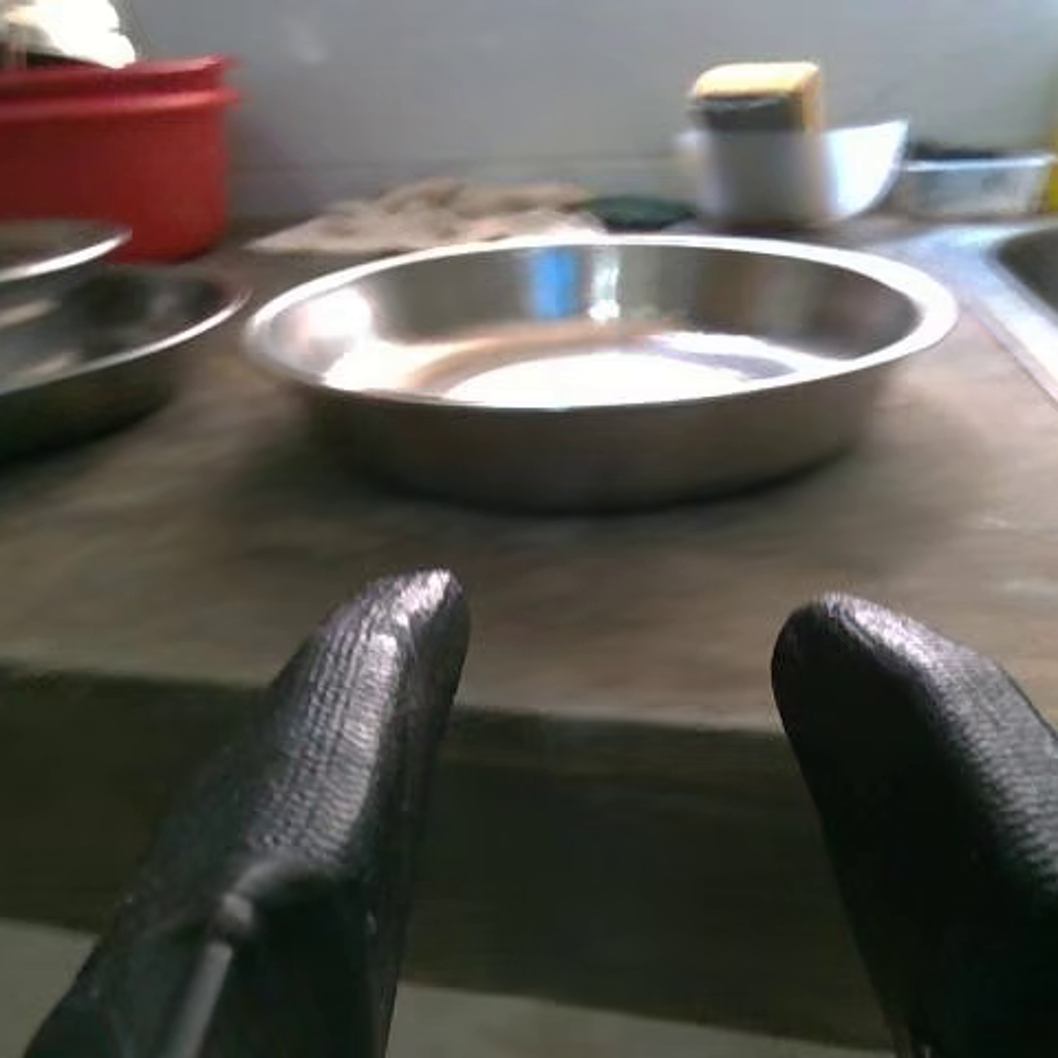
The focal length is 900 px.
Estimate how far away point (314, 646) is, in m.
0.078
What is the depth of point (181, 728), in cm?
16.0
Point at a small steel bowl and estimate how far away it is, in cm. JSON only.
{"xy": [596, 373], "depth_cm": 28.8}
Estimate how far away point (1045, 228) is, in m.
0.526
